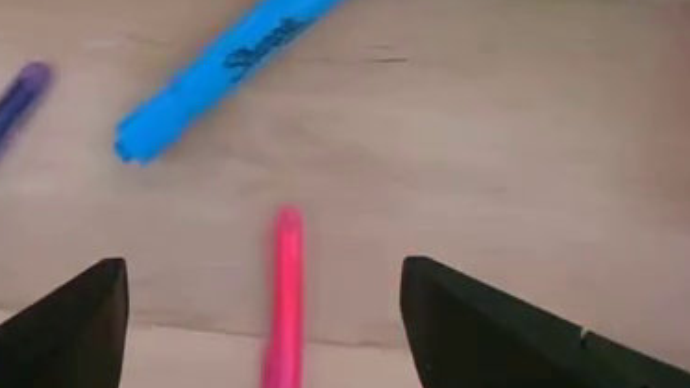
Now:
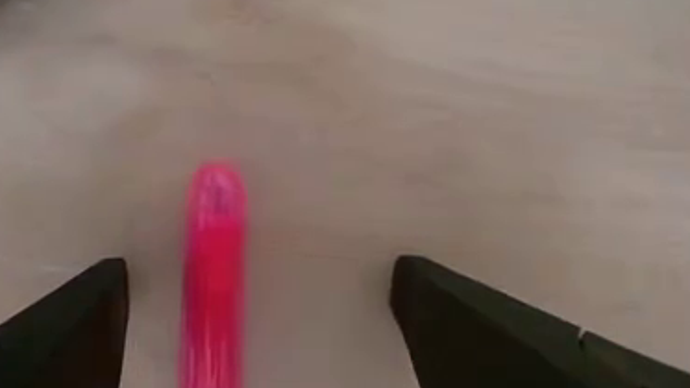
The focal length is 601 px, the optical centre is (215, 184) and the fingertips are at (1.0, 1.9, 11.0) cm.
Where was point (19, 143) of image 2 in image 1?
[194, 202]
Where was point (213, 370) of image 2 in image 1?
[289, 315]
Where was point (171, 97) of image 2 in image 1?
[266, 177]
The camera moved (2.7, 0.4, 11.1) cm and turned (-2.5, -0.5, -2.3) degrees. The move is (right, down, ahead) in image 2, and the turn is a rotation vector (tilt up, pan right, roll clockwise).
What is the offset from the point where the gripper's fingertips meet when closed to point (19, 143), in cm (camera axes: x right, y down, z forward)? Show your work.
Match in image 1: (194, 202)
Lens distortion: small
Without the rotation = (194, 202) rotated by (2.5, 0.5, 2.3) degrees = (199, 175)
Disparity in x = 199 - 19 = 180 px
Pixels from centre = 199 - 215 = -16 px
Depth = (focal length × move right - pixels from centre × move ahead) / disparity = (601 × 2.7 - (-16) × 11.1) / 180 = (1622.7 - (-177.6)) / 180 = 1800.3 / 180 = 10.0 cm
Right of the camera = (x - centre x) × depth / focal length = (19 - 215) × 10.0 / 601 = -3.3 cm
Down from the camera = (y - centre y) × depth / focal length = (143 - 184) × 10.0 / 601 = -0.7 cm
From the fingertips = (right, down, depth) - fingertips = (-3.3, -0.7, 10.0) - (1.0, 1.9, 11.0) = (-4.3, -2.6, -1.0) cm
Is that point where the fingertips would close? no
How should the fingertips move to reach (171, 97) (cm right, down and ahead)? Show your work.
Match in image 1: (266, 177)
Lens distortion: small
Without the rotation = (266, 177) rotated by (2.5, 0.5, 2.3) degrees = (272, 153)
Disparity in x = 272 - 171 = 101 px
Pixels from centre = 272 - 215 = 57 px
Depth = (focal length × move right - pixels from centre × move ahead) / disparity = (601 × 2.7 - 57 × 11.1) / 101 = (1622.7 - 632.7) / 101 = 990 / 101 = 9.8 cm
Right of the camera = (x - centre x) × depth / focal length = (171 - 215) × 9.8 / 601 = -0.7 cm
Down from the camera = (y - centre y) × depth / focal length = (97 - 184) × 9.8 / 601 = -1.4 cm
From the fingertips = (right, down, depth) - fingertips = (-0.7, -1.4, 9.8) - (1.0, 1.9, 11.0) = (-1.7, -3.3, -1.2) cm
Is that point where the fingertips would close? no
